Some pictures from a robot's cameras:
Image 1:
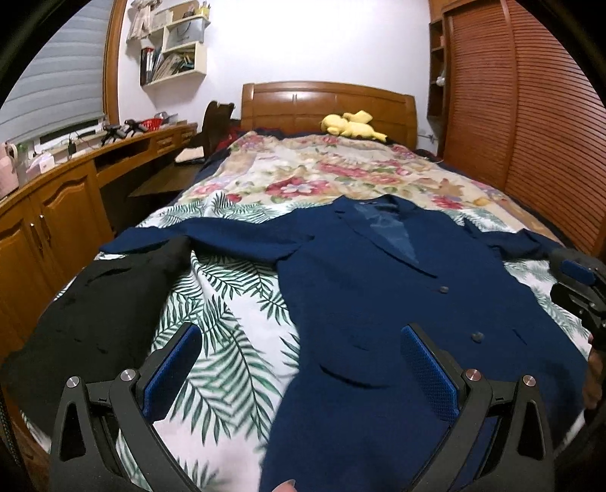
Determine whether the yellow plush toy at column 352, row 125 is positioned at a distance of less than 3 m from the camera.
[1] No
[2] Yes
[2] Yes
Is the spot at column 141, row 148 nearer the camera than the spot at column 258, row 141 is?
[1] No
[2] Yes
[2] Yes
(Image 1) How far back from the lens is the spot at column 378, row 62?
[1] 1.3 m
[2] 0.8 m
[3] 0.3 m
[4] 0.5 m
[1] 1.3 m
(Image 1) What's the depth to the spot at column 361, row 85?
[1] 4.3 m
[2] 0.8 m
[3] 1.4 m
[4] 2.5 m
[3] 1.4 m
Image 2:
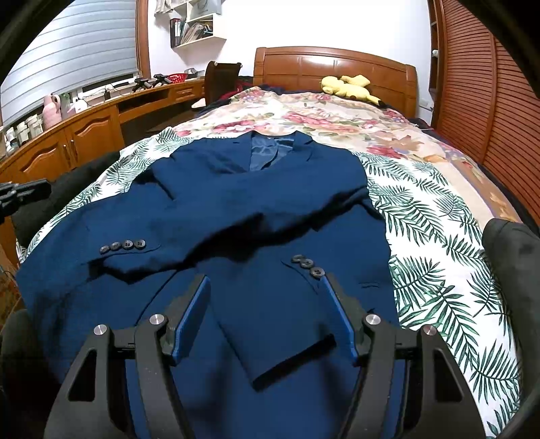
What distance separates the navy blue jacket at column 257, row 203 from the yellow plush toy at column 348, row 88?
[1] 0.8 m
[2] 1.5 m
[2] 1.5 m
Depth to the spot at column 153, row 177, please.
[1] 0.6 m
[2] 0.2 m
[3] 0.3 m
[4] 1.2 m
[3] 0.3 m
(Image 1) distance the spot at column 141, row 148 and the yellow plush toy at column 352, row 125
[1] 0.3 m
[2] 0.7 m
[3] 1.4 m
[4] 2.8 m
[3] 1.4 m
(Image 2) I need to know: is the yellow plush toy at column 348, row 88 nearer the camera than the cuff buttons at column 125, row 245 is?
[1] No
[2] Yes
[1] No
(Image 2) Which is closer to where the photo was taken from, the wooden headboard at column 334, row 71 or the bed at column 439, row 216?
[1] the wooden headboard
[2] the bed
[2] the bed
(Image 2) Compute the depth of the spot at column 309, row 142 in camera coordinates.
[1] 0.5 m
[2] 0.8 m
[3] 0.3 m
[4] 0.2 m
[1] 0.5 m
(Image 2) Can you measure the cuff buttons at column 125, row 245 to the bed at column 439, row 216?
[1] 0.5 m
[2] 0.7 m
[1] 0.5 m
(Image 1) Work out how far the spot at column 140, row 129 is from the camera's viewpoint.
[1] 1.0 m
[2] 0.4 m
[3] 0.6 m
[1] 1.0 m
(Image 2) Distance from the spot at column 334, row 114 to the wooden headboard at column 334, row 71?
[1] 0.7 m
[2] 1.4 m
[1] 0.7 m
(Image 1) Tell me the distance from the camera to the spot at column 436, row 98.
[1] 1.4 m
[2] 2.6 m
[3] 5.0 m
[1] 1.4 m
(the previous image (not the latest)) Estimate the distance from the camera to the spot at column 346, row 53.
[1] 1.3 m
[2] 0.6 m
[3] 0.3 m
[1] 1.3 m
